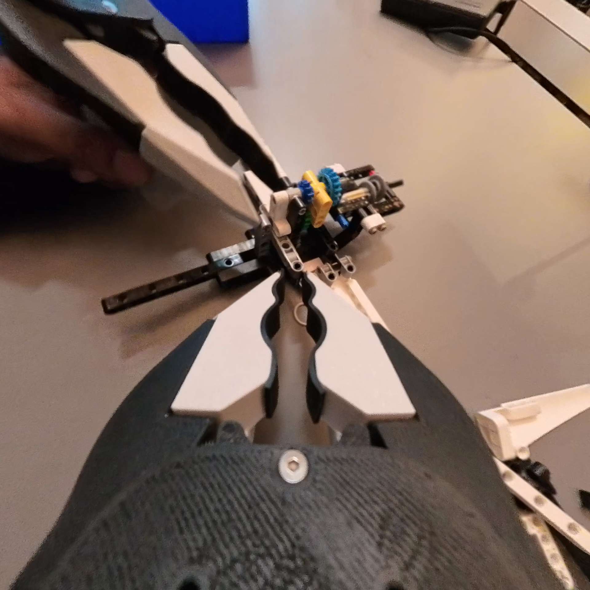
- The model near (319, 204) is less than 9 centimeters from camera, true? (Y/N)
- N
- The long black beam near (159, 287) — depth? No need to be exact. Use a full sentence.
- As far as I can tell, the long black beam near (159, 287) is 15 centimeters from the camera.
- Check whether the distance from the camera to the spot at pixel (402, 183) exceeds 40 centimeters. (Y/N)
- N
- So is the spot at pixel (29, 101) further from the camera than 30 centimeters, would you say? (Y/N)
- N
- The spot at pixel (401, 32) is how far from the camera? No need to be exact. Use a full sentence.
- The camera sees the spot at pixel (401, 32) at a depth of 31 centimeters.
- Which one is closer up, the spot at pixel (319, 117) or the spot at pixel (158, 217)? Use a full sentence.
- Comparing how far the spot at pixel (319, 117) and the spot at pixel (158, 217) are from the camera, the nearer is the spot at pixel (158, 217).
- Checking: how far is the spot at pixel (379, 310) from my camera right now? No need to be exact. Use a full sentence.
- The distance from the camera to the spot at pixel (379, 310) is 18 centimeters.
